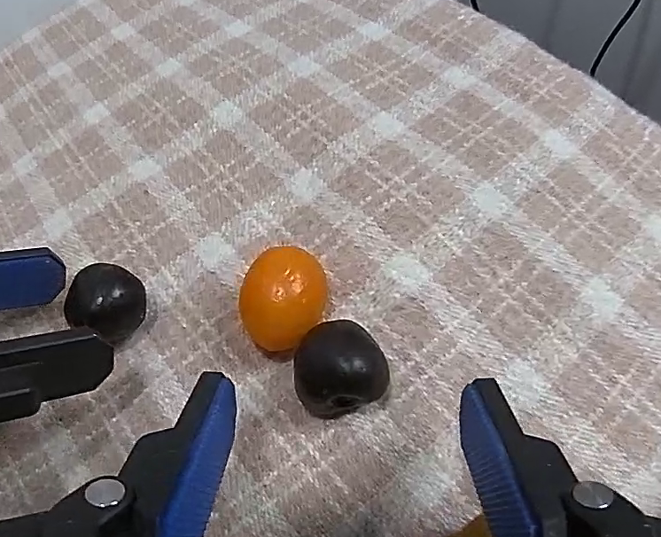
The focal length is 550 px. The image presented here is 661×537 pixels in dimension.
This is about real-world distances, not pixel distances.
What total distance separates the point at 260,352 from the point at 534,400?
0.078 meters

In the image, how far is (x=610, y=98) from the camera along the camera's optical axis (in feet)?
0.621

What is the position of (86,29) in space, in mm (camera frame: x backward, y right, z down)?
(-249, -131, -126)

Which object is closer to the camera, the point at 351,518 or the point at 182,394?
the point at 351,518

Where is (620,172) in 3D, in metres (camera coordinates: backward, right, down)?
(-0.173, 0.103, -0.034)

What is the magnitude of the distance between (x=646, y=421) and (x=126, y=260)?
0.555 ft

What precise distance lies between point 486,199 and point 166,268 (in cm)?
10.6

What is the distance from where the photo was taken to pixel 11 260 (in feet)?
0.477

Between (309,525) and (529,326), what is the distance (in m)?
0.082

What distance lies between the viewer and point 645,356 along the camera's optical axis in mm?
140

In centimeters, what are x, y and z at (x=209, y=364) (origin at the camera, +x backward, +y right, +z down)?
(-15.4, -3.5, 2.8)

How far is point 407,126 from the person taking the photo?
190 millimetres

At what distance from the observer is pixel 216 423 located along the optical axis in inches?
4.08

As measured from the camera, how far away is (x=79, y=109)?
21.7 cm

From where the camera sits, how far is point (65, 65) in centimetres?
23.6

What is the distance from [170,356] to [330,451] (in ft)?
0.181

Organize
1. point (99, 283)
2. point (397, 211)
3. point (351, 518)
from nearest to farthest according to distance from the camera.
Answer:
1. point (351, 518)
2. point (99, 283)
3. point (397, 211)

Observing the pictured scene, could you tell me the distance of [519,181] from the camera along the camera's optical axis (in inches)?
6.83

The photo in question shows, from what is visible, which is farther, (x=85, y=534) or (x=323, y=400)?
(x=323, y=400)

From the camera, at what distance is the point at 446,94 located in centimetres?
19.7

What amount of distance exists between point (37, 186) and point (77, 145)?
2.4 centimetres

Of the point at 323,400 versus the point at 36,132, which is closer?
the point at 323,400

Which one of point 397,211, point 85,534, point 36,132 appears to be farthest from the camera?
point 36,132
